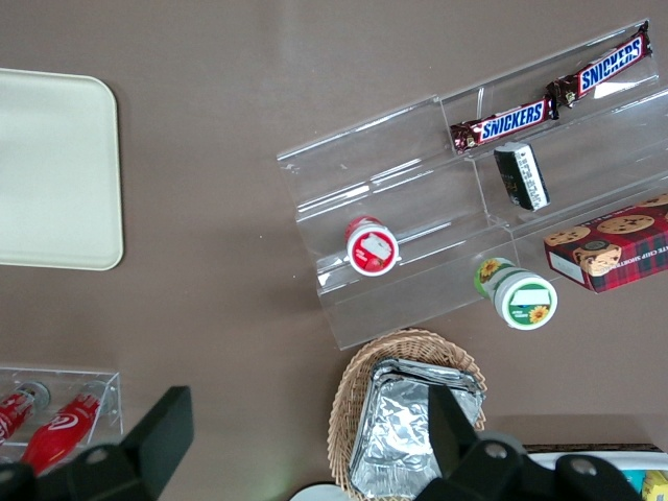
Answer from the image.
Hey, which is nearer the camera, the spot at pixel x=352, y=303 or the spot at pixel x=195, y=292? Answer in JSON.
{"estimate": "spot at pixel x=352, y=303"}
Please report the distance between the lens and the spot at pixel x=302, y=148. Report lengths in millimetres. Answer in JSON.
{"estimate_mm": 560}
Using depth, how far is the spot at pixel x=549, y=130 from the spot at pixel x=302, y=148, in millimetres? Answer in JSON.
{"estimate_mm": 332}
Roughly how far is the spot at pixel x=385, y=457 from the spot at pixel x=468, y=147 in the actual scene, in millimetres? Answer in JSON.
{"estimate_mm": 430}
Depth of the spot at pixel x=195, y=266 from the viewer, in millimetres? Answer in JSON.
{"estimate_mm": 602}
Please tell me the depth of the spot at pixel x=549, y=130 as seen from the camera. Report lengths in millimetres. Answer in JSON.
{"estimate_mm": 556}
